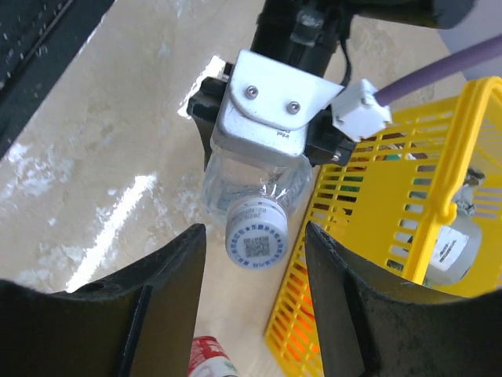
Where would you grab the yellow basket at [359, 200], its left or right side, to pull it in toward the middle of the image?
left
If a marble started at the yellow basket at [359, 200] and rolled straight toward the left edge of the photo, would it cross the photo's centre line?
yes
